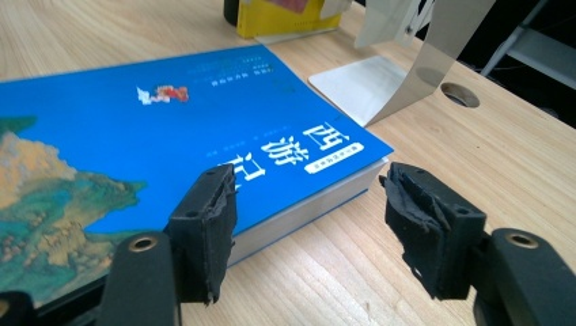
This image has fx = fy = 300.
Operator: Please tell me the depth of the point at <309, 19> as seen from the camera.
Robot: 368 mm.
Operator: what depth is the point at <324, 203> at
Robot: 187 mm.
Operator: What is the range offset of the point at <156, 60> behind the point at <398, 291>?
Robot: 53 mm.
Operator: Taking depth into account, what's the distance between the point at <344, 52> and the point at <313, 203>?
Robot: 259 mm.
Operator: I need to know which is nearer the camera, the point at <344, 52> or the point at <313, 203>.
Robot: The point at <313, 203>.
